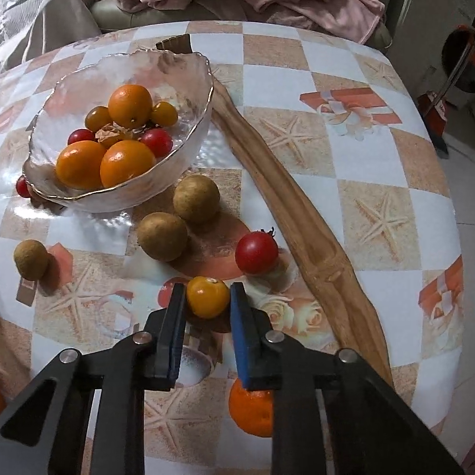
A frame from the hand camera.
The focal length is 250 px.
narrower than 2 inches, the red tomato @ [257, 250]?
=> yes
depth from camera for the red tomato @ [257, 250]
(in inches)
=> The red tomato @ [257, 250] is at a depth of 4.5 inches.
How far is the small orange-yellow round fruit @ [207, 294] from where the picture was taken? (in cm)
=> From the lens, the small orange-yellow round fruit @ [207, 294] is about 11.2 centimeters away.
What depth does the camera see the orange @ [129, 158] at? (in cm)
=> Along the camera's viewing axis, the orange @ [129, 158] is 12.3 centimeters out.
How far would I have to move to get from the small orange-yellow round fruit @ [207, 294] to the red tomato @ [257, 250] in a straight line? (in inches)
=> The estimated distance from the red tomato @ [257, 250] to the small orange-yellow round fruit @ [207, 294] is 1.3 inches.
